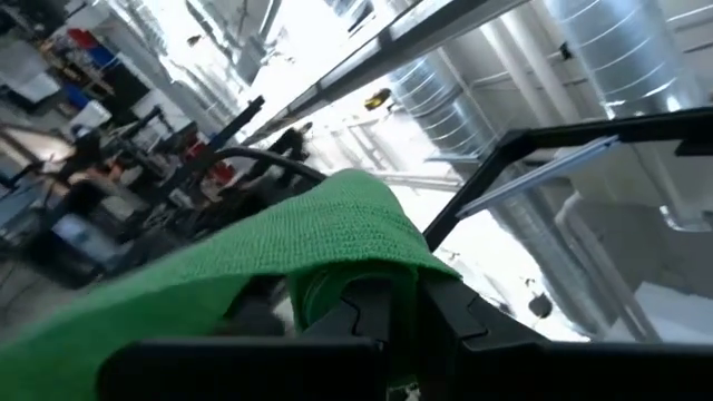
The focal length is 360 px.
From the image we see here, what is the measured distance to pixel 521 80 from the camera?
7.363 feet

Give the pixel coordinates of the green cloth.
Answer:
[279,251]

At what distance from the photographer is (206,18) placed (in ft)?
14.842

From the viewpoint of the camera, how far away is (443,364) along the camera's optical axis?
0.064m

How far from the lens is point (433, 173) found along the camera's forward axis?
382.9cm

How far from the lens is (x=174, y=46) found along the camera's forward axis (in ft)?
14.502

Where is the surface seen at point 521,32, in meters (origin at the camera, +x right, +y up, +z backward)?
(0.922, 0.964, -2.020)

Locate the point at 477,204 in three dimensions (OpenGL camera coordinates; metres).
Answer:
(0.241, -0.002, -0.733)

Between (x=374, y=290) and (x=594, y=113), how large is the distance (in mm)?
2607

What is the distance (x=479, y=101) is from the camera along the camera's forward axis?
280.9 centimetres

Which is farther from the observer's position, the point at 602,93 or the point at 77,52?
the point at 77,52

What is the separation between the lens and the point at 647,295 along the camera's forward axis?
9.365 ft

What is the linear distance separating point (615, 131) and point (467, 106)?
224.7 cm

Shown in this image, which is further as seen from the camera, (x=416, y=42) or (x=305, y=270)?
(x=416, y=42)

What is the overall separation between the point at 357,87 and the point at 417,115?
0.597 metres

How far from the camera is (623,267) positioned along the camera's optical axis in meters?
2.695

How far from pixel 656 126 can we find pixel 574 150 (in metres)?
0.130

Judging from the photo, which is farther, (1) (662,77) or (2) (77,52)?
(2) (77,52)
